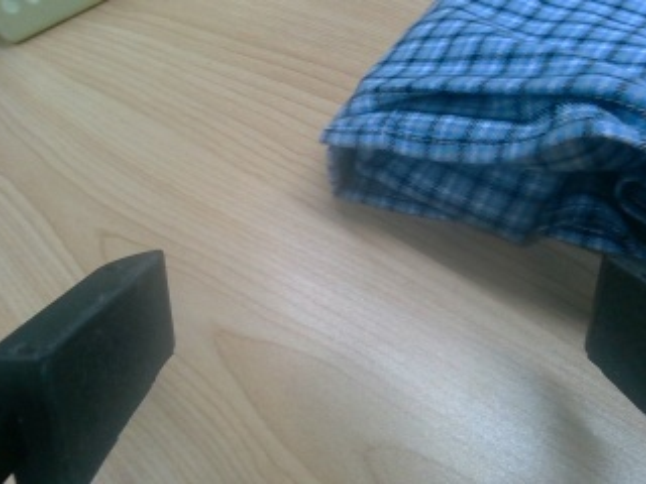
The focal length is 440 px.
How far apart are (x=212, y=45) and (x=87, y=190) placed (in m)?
0.121

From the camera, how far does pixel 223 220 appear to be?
16.6cm

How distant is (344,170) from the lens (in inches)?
6.10

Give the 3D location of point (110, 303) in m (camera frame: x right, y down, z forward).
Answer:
(-0.034, 0.010, 0.070)

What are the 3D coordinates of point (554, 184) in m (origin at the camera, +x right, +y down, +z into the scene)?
(0.067, -0.017, 0.125)

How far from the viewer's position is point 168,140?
205mm

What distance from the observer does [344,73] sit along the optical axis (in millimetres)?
216

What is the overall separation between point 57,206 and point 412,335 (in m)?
0.157

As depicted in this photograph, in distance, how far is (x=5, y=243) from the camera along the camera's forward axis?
0.180 metres

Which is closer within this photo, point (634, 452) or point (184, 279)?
point (634, 452)

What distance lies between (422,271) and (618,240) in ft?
0.187

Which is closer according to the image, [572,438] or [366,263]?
[572,438]

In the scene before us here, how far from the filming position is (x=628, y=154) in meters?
0.101

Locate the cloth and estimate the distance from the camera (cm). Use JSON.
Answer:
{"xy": [556, 122], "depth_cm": 10.3}

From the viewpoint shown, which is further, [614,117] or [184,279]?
[184,279]

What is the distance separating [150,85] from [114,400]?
21.1 cm

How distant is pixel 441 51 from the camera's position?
139 mm

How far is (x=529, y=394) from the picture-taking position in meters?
0.108
